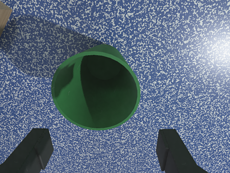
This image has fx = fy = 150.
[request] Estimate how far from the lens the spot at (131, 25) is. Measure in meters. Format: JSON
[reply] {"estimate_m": 0.215}
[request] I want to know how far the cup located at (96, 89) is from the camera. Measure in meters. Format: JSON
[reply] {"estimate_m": 0.222}
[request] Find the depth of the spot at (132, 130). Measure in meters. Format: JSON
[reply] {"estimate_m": 0.300}
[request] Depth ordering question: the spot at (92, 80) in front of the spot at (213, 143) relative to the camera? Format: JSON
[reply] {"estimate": true}
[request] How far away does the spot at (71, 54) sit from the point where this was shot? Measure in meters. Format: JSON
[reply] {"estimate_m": 0.235}
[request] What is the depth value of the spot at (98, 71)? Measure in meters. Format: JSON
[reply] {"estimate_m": 0.242}
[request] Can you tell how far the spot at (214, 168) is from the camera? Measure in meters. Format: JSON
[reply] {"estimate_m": 0.346}
